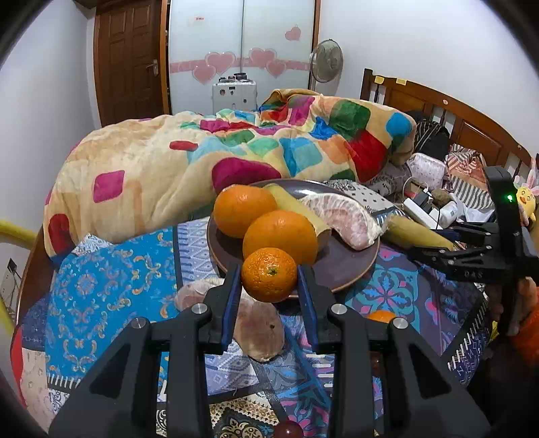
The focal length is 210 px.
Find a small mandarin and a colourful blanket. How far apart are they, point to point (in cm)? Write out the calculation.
Small mandarin: pixel (268, 274), depth: about 11.0 cm
Colourful blanket: pixel (202, 158), depth: about 40.9 cm
Difference in the image plane: about 21.0 cm
Depth difference = 40.9 - 11.0 = 29.9 cm
Distance = sqrt(difference in the image plane^2 + depth difference^2) = sqrt(21.0^2 + 29.9^2) = 36.5 cm
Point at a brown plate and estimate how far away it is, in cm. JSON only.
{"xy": [344, 262], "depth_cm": 19.7}
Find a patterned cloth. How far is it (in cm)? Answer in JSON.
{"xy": [101, 286], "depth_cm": 16.7}
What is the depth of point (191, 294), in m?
0.16
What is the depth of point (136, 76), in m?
1.57
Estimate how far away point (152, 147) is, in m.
0.50
